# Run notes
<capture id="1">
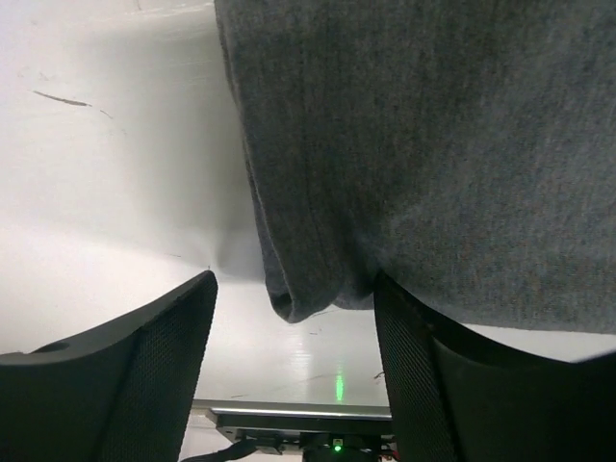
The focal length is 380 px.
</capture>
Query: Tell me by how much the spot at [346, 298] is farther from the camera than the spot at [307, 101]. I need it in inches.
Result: 2.0 in
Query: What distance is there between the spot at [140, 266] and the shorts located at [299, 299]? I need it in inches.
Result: 2.8 in
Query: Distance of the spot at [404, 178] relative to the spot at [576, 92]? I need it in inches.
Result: 1.7 in
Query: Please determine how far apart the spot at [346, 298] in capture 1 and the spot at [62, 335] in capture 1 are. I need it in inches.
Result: 7.1 in
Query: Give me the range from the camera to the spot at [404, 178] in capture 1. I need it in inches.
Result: 4.2 in
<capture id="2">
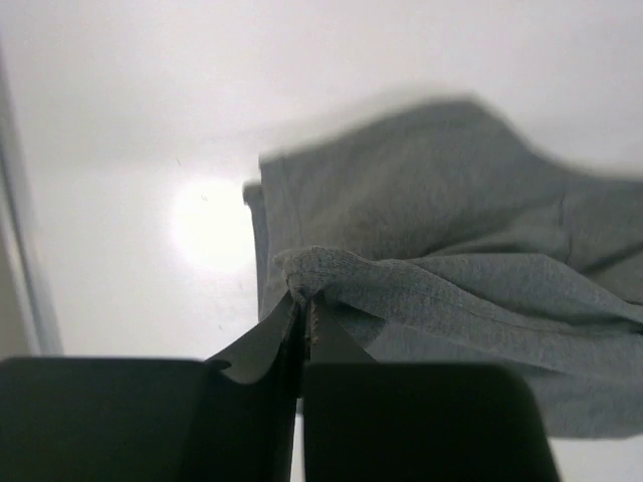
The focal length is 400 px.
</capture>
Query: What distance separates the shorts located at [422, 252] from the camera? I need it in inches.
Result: 11.6 in
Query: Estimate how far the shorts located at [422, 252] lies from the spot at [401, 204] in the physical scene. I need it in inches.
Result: 1.6 in
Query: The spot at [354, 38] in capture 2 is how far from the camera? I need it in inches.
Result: 12.2 in
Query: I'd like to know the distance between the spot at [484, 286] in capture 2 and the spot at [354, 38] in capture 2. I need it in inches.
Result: 8.4 in
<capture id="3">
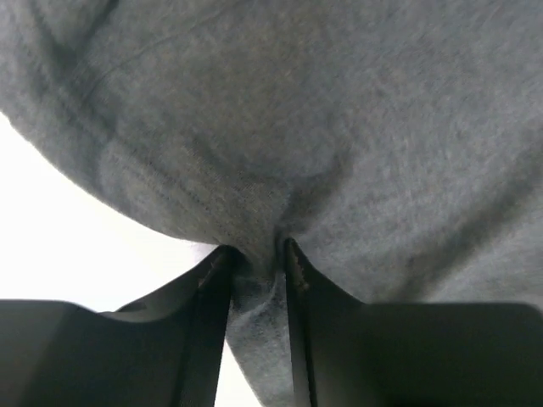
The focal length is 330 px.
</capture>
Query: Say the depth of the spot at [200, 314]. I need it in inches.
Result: 3.1 in
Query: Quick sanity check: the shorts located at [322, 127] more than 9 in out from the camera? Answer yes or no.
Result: no
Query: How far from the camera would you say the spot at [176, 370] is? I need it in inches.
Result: 2.5 in
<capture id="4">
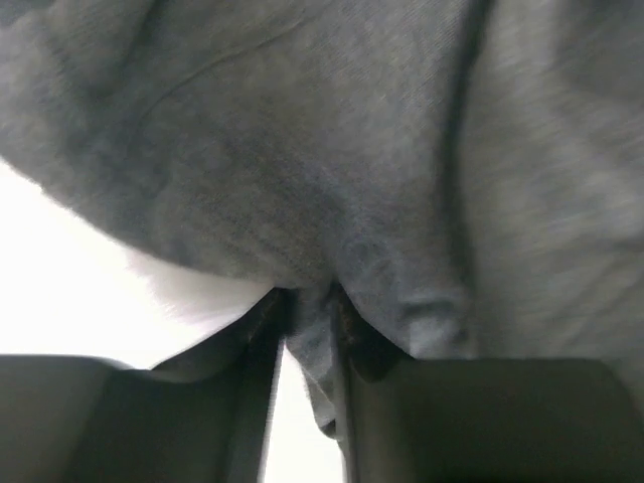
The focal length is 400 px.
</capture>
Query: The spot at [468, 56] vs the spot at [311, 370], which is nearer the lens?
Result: the spot at [468, 56]
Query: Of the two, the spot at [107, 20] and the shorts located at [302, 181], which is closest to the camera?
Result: the spot at [107, 20]
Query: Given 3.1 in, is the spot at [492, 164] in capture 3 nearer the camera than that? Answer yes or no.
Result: no
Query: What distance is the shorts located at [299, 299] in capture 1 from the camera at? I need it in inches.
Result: 5.4 in
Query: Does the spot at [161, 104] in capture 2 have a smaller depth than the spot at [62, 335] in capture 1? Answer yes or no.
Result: no
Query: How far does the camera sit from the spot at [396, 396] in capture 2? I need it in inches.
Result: 1.3 in
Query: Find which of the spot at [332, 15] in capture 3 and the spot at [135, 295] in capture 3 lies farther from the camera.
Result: the spot at [135, 295] in capture 3
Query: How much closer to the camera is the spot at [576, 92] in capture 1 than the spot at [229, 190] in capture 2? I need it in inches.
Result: 9.7 in
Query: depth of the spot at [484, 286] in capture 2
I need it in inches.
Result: 10.8 in
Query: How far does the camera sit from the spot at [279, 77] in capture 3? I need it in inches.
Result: 4.4 in
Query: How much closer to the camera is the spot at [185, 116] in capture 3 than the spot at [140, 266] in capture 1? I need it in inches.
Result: 1.8 in
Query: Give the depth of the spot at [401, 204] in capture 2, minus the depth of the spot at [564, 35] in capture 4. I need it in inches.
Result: 7.0 in
